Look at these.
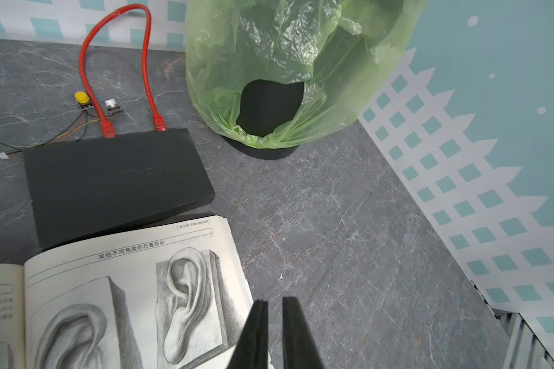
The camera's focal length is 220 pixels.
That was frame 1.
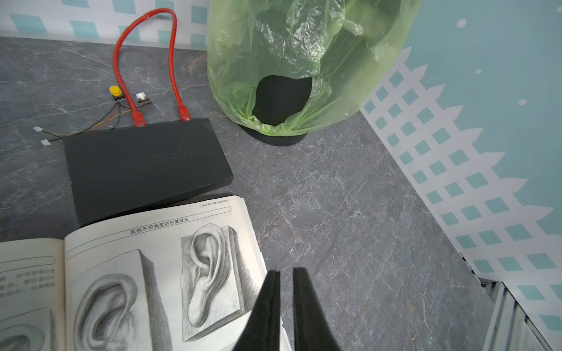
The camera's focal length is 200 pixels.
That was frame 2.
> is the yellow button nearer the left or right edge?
left
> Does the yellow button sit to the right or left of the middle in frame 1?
left
